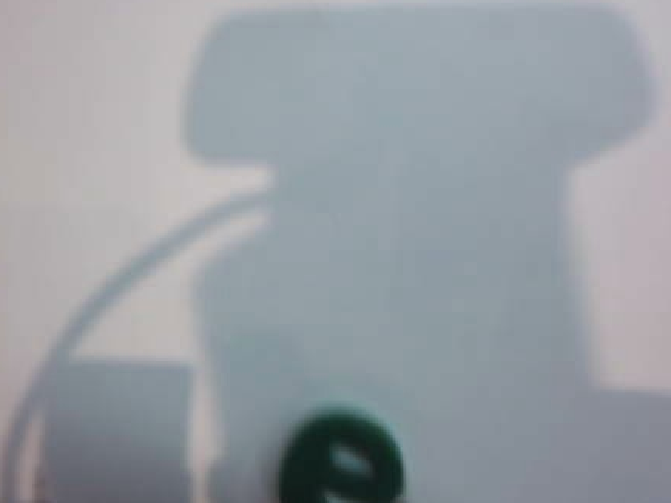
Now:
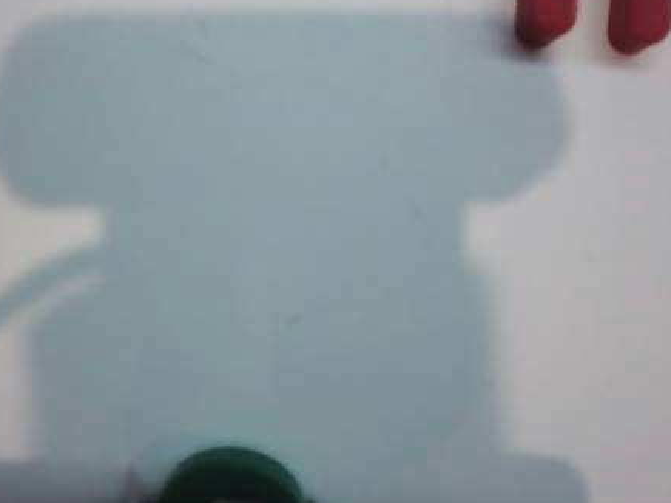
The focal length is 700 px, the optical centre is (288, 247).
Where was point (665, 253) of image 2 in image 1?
out of view
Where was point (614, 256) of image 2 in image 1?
out of view
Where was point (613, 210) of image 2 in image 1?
out of view
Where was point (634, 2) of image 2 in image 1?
out of view
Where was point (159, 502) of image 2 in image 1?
on the gripper
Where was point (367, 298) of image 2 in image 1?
out of view
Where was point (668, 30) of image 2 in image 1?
out of view
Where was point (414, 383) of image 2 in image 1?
out of view
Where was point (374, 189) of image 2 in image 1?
out of view
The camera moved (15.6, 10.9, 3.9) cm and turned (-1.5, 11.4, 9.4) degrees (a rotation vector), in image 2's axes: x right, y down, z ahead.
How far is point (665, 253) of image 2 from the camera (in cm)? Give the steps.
Same point in image 1: out of view, so can't triangulate
Depth by eye: about 10.0 cm
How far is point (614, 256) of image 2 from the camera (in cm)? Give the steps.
Same point in image 1: out of view, so can't triangulate
Depth by eye: about 10.0 cm
